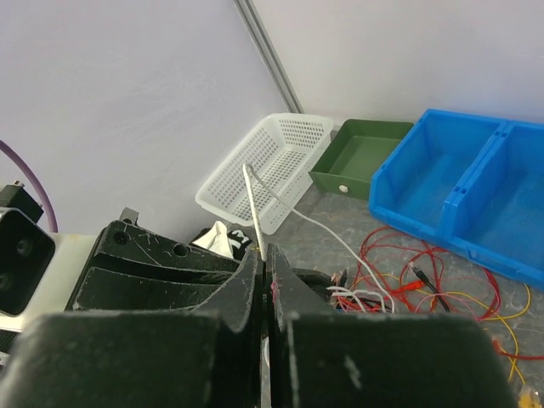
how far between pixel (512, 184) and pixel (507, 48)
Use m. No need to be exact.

About 0.24 m apart.

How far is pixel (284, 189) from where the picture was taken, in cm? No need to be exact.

Estimated at 74 cm.

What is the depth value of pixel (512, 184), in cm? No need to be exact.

Looks like 61 cm.

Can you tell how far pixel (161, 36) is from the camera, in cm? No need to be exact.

That's 72 cm.

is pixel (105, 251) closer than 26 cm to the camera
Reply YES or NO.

YES

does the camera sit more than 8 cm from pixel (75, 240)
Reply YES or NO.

YES

